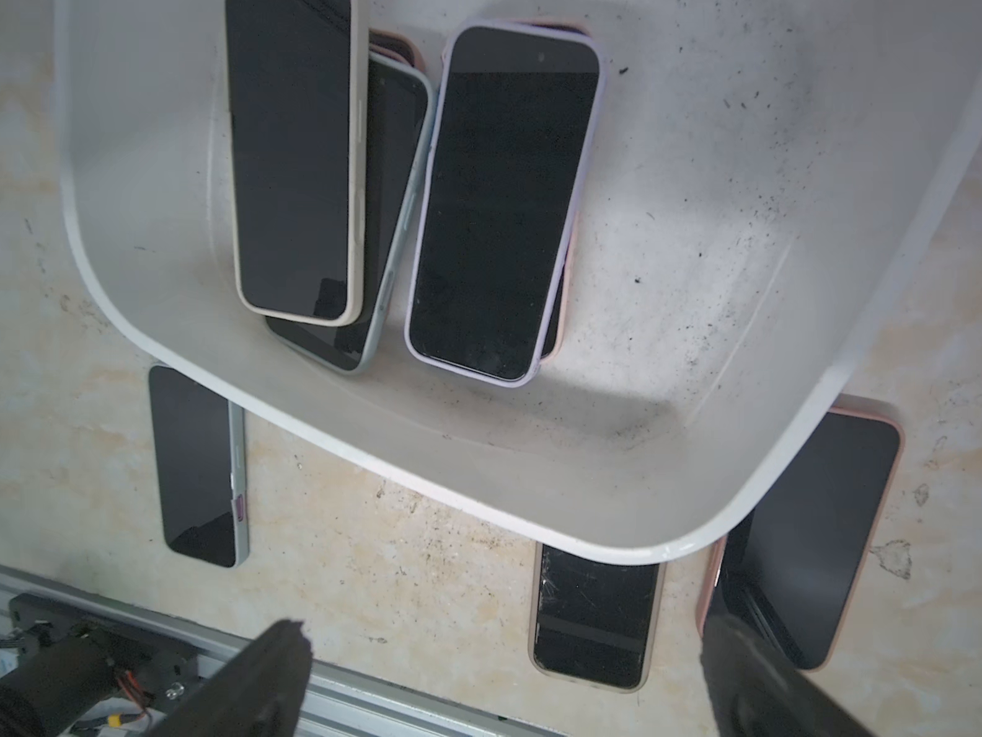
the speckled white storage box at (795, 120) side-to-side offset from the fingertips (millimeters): 134 right
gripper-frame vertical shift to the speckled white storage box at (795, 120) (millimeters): 104 up
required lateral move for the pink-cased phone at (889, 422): right
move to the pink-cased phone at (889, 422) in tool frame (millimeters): 194 right / 24 down / 122 forward
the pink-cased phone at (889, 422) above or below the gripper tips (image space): above
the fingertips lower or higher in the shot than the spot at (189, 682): higher
